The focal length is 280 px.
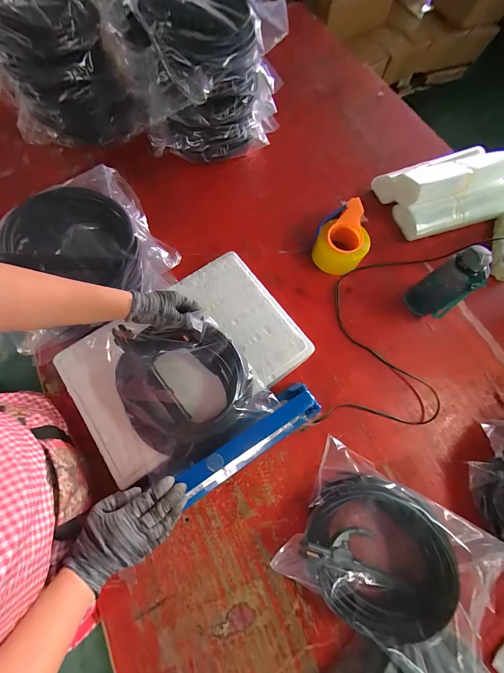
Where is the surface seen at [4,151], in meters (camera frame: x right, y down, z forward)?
(-0.723, -0.537, 0.760)

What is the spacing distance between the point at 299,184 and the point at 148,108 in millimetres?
429

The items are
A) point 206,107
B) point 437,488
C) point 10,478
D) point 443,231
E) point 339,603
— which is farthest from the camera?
point 443,231

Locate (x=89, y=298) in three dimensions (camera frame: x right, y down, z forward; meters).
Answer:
(-0.233, -0.053, 0.376)

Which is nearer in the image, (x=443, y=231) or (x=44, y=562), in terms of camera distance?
(x=44, y=562)

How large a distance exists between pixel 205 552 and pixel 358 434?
34.8cm

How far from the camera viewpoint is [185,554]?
457 millimetres

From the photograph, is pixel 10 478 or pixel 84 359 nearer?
pixel 10 478

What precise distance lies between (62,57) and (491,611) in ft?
4.166

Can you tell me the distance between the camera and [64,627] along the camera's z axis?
10.73 inches

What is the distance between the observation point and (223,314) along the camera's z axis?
1.786 feet

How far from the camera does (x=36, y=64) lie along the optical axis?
568mm

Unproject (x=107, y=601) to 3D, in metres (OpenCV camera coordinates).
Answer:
(-0.239, 0.435, 0.425)

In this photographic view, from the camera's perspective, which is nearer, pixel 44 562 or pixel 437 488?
pixel 44 562

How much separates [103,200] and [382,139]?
0.760 metres

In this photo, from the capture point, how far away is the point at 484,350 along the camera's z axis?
24.86 inches

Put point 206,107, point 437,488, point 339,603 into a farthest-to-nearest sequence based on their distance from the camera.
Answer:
point 206,107, point 437,488, point 339,603

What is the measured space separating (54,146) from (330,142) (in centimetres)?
73.8

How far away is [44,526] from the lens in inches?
11.58

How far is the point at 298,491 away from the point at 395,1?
2.122 meters

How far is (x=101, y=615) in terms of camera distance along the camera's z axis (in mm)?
418

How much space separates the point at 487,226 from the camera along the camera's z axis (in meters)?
0.707

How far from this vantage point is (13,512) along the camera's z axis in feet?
0.819
